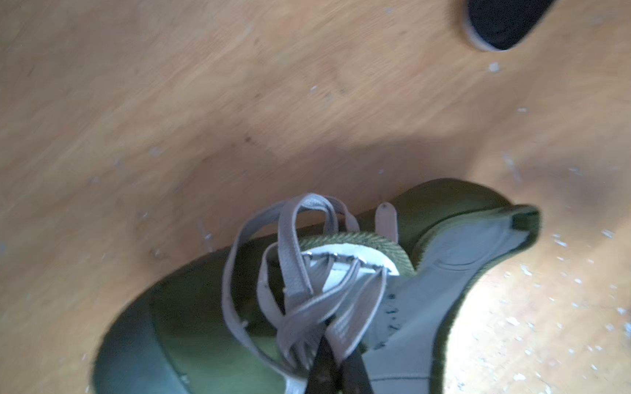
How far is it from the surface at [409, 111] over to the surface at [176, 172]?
20.4 centimeters
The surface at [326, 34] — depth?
21.6 centimeters
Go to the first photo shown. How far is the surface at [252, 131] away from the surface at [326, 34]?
10.1 centimeters
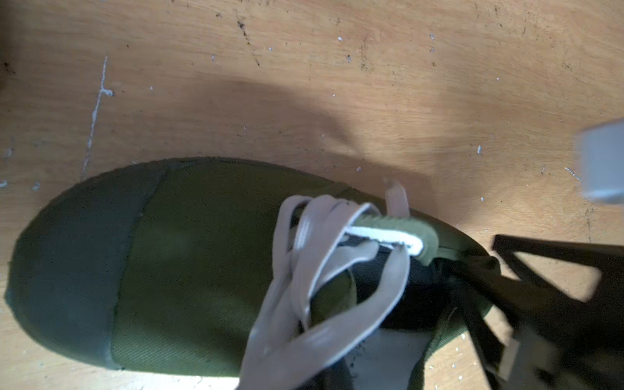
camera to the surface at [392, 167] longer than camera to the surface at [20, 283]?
yes
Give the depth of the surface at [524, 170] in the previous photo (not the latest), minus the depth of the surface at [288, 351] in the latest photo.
14.0 centimeters
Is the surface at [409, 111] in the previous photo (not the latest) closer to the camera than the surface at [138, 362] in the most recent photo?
no
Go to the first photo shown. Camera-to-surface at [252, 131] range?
21.3 centimeters
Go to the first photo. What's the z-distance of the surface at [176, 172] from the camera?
21.2 centimeters
